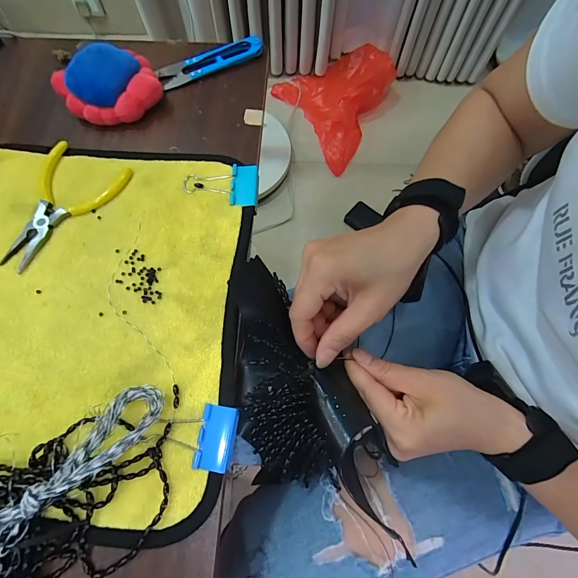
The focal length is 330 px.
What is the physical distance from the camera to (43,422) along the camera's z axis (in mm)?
223

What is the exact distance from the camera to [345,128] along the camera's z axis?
0.965 meters

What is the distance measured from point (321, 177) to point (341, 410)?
0.852m

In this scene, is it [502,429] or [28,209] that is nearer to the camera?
[502,429]

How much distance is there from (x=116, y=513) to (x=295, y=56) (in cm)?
125.0

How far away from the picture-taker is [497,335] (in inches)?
12.77

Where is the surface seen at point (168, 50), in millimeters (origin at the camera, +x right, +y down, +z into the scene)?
(-127, -252, 349)

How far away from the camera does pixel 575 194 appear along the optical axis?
23.1 centimetres

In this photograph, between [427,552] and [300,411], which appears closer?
[300,411]

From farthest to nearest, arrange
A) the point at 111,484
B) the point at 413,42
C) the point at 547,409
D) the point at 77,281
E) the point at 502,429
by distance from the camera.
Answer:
the point at 413,42 > the point at 547,409 > the point at 77,281 > the point at 502,429 > the point at 111,484

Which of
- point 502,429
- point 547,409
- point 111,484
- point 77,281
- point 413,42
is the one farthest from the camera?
point 413,42

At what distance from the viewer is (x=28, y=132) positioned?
0.307 meters

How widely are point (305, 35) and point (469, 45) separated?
0.480 meters

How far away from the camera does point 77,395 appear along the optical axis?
0.230m

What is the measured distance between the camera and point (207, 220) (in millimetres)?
274

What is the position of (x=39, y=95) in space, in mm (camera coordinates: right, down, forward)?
(-243, -189, 323)

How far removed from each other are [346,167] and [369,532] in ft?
3.031

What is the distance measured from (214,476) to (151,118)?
0.311 m

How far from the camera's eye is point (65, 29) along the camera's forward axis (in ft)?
3.788

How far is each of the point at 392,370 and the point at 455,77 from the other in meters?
1.184

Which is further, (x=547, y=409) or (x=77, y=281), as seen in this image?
(x=547, y=409)

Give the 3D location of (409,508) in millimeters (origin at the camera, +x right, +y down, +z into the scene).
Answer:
(103, 188, 284)

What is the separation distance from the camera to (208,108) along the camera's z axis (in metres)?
0.317
